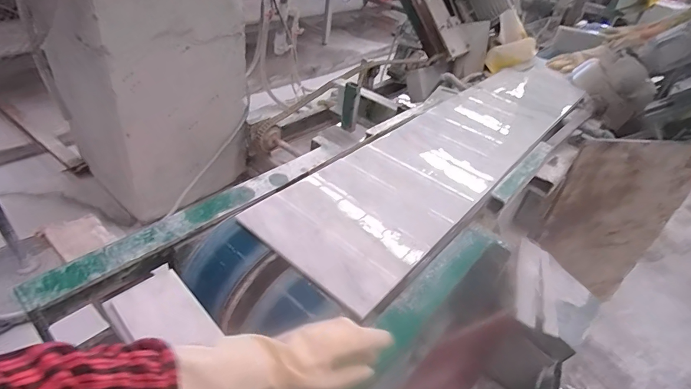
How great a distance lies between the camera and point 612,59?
139.6 centimetres

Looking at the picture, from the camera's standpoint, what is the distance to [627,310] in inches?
64.18

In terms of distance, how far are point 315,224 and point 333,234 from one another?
0.039m

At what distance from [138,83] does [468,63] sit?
4.138 ft

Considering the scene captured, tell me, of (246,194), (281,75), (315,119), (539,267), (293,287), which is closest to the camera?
(293,287)

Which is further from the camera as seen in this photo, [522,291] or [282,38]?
[282,38]

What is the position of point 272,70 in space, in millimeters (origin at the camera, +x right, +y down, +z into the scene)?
(-517, -881, 2790)

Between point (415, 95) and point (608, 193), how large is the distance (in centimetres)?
74.3

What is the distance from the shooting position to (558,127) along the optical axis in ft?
3.963

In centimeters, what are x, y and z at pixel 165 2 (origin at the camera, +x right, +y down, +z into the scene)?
(-59.3, -63.2, 129.4)

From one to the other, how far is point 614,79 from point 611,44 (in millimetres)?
178

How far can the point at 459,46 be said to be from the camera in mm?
1559

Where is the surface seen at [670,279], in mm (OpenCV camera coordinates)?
(1451, 377, 1754)

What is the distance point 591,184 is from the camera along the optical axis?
48.93 inches

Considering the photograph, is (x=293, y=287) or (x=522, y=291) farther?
(x=522, y=291)

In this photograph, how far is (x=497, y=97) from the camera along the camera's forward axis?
1.373 metres

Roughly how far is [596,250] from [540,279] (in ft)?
1.494

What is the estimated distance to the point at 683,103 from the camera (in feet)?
3.808

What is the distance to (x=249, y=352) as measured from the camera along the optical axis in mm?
415

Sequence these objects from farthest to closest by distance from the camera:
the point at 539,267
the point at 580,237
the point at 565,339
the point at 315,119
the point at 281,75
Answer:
the point at 281,75 → the point at 315,119 → the point at 580,237 → the point at 539,267 → the point at 565,339

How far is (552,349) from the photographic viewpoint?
3.566 ft

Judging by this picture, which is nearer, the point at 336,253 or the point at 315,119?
the point at 336,253

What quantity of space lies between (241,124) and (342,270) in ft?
4.207
